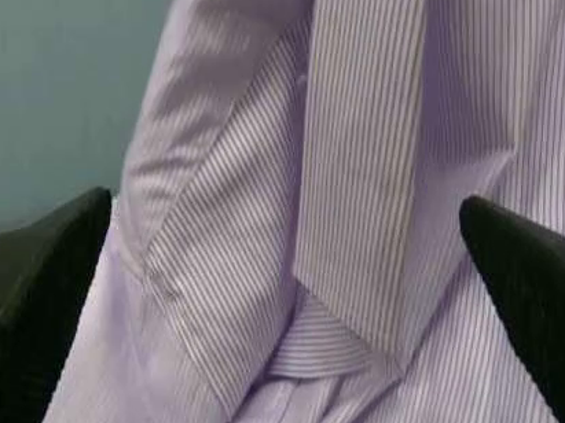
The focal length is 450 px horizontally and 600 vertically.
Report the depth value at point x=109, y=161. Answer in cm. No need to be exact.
58
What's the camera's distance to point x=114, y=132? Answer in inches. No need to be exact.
22
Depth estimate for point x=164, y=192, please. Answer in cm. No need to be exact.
19
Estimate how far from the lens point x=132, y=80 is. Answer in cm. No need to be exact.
57
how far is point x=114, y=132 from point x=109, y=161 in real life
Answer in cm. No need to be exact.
3
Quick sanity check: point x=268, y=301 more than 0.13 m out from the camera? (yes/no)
Yes.
